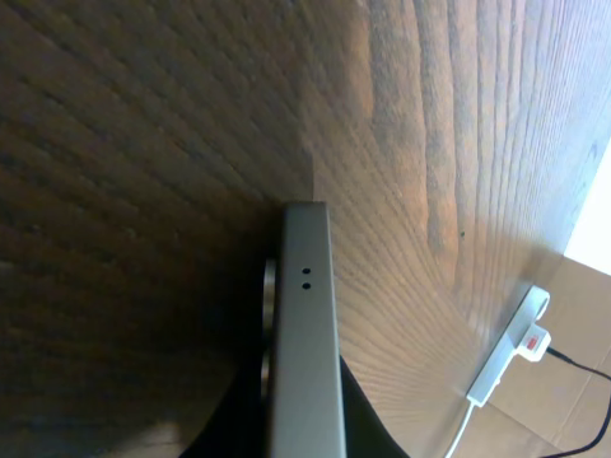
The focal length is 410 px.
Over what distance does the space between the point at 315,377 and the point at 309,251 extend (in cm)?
2.3

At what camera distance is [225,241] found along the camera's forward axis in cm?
7.1

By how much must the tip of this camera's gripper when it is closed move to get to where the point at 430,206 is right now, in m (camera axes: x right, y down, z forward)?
(0.044, -0.041, 0.046)

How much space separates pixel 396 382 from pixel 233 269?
17.3 cm

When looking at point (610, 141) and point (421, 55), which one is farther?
point (610, 141)

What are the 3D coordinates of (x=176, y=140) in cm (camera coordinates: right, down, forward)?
(-1.7, -1.2, 5.5)

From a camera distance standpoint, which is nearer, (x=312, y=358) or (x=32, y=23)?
(x=32, y=23)

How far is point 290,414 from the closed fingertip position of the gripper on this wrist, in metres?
0.04

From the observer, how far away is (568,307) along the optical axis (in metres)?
1.00

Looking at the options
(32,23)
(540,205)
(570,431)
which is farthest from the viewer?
(570,431)

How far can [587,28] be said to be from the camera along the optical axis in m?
0.20

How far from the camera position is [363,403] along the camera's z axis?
0.07 metres

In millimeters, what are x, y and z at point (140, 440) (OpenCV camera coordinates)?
(-31, 40, 78)

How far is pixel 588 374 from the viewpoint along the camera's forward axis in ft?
3.08

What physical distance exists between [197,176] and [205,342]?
35 millimetres

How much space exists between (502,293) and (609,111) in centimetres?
21.0

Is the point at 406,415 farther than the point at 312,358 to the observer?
Yes

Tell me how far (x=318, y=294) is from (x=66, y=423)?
1.71 inches

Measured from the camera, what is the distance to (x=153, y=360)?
7.1 centimetres

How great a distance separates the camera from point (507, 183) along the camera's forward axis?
0.21 metres

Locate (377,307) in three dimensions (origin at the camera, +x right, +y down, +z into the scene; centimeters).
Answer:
(2.5, 2.7, 14.4)

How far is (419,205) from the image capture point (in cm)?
13.2

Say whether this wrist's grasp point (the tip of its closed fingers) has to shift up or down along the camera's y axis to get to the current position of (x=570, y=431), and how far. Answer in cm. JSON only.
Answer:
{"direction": "down", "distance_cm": 42.2}

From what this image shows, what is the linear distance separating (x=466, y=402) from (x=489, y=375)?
54mm

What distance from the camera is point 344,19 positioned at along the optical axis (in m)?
0.07

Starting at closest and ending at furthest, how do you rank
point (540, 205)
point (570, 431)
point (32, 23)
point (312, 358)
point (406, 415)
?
point (32, 23), point (312, 358), point (406, 415), point (540, 205), point (570, 431)

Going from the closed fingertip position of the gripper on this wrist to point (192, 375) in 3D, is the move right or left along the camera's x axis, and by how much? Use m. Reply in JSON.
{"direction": "left", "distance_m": 0.021}
